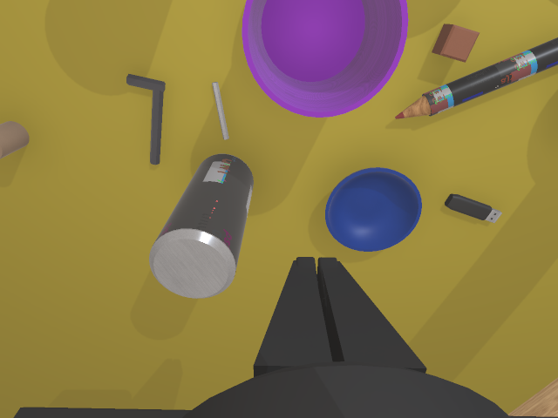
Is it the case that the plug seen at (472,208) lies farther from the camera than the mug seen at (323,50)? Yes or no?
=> Yes.
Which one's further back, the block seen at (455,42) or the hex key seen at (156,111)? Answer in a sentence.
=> Between the block seen at (455,42) and the hex key seen at (156,111), the object deeper in the scene is the hex key.
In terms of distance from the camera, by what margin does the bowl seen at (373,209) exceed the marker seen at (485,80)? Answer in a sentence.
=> From the viewpoint, the bowl seen at (373,209) is farther than the marker seen at (485,80) by approximately 7.2 cm.
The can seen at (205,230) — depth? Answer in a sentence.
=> From where the picture was taken, the can seen at (205,230) is about 20.8 cm away.
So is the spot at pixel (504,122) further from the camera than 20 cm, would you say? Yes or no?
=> Yes.
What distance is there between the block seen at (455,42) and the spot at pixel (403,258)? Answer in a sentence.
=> The spot at pixel (403,258) lies at a distance from the block seen at (455,42) of about 20.6 cm.
